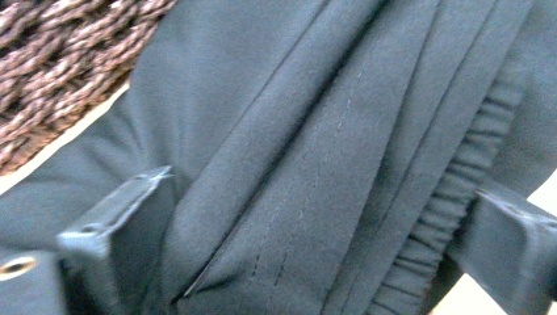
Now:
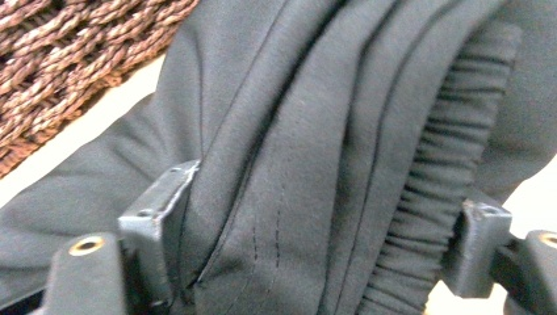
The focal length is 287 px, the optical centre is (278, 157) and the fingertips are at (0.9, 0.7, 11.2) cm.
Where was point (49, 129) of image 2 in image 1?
[71, 115]
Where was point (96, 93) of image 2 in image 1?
[122, 76]
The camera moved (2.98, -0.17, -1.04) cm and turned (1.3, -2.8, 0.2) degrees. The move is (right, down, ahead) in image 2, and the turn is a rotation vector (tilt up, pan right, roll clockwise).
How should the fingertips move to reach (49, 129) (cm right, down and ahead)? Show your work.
Same point in image 1: (71, 115)
Lens distortion: small
Corrected for the turn = (71, 115) rotated by (-1.3, 2.8, -0.2) degrees = (92, 124)
Disparity in x = 92 - 49 = 43 px
Pixels from centre = 92 - 278 = -186 px
Depth = (focal length × move right - pixels from centre × move ahead) / disparity = (287 × 2.98 - (-186) × (-1.04)) / 43 = (855.26 - 193.44) / 43 = 661.82 / 43 = 15.4 cm
Right of the camera = (x - centre x) × depth / focal length = (49 - 278) × 15.4 / 287 = -12.3 cm
Down from the camera = (y - centre y) × depth / focal length = (129 - 157) × 15.4 / 287 = -1.5 cm
From the fingertips = (right, down, depth) - fingertips = (-12.3, -1.5, 15.4) - (0.9, 0.7, 11.2) = (-13.2, -2.2, 4.2) cm
Between the fingers? no
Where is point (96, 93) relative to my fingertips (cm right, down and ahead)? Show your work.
Same point in image 1: (122, 76)
Lens distortion: small
Corrected for the turn = (122, 76) rotated by (-1.3, 2.8, -0.2) degrees = (140, 85)
Disparity in x = 140 - 96 = 44 px
Pixels from centre = 140 - 278 = -138 px
Depth = (focal length × move right - pixels from centre × move ahead) / disparity = (287 × 2.98 - (-138) × (-1.04)) / 44 = (855.26 - 143.52) / 44 = 711.74 / 44 = 16.2 cm
Right of the camera = (x - centre x) × depth / focal length = (96 - 278) × 16.2 / 287 = -10.3 cm
Down from the camera = (y - centre y) × depth / focal length = (93 - 157) × 16.2 / 287 = -3.6 cm
From the fingertips = (right, down, depth) - fingertips = (-10.3, -3.6, 16.2) - (0.9, 0.7, 11.2) = (-11.2, -4.3, 5.0) cm
Between the fingers? no
